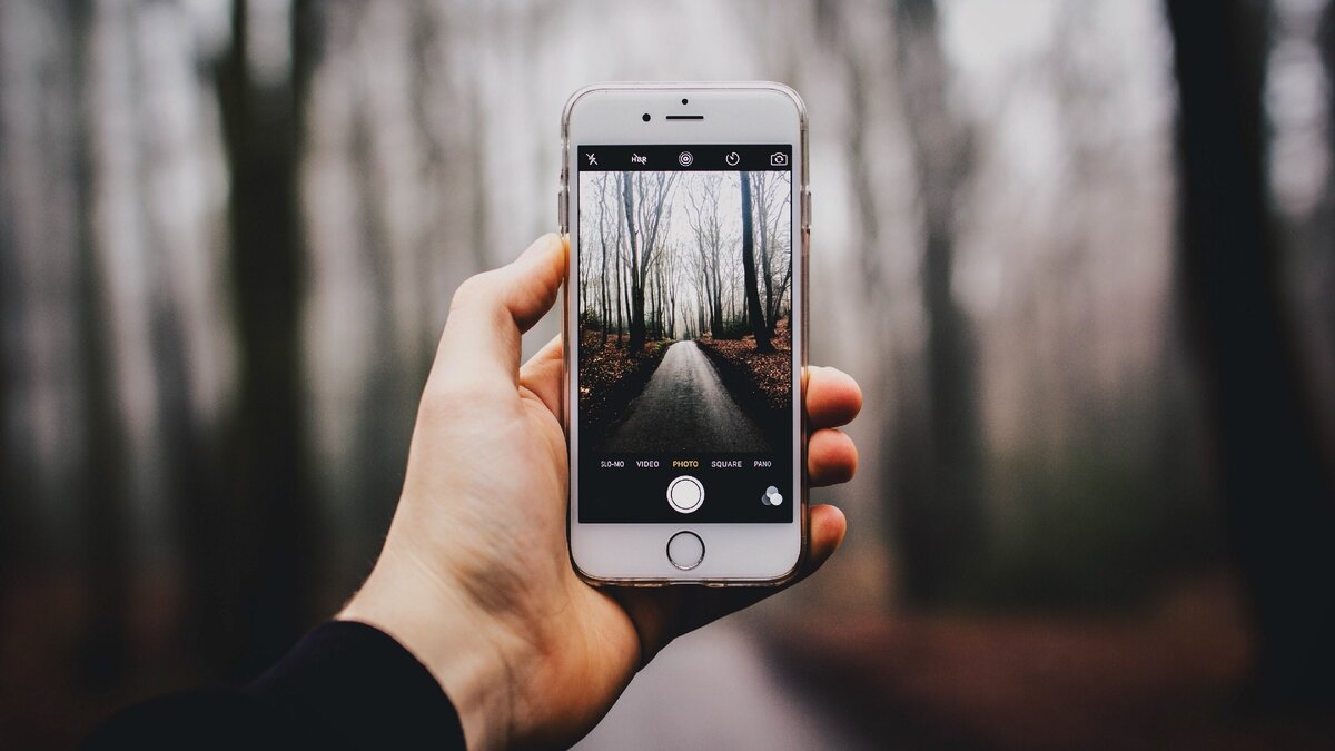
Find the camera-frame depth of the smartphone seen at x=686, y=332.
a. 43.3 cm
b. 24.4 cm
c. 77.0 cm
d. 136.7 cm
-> b. 24.4 cm
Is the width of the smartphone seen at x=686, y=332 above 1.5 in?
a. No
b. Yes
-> b. Yes
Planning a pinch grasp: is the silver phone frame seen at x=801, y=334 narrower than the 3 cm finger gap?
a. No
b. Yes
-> a. No
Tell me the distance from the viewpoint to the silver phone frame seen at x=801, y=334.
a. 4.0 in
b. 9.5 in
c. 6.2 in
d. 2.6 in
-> b. 9.5 in
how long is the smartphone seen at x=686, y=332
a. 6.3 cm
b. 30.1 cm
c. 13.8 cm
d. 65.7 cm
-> c. 13.8 cm
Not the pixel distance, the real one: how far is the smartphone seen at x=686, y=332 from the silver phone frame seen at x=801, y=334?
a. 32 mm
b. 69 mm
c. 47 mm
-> a. 32 mm
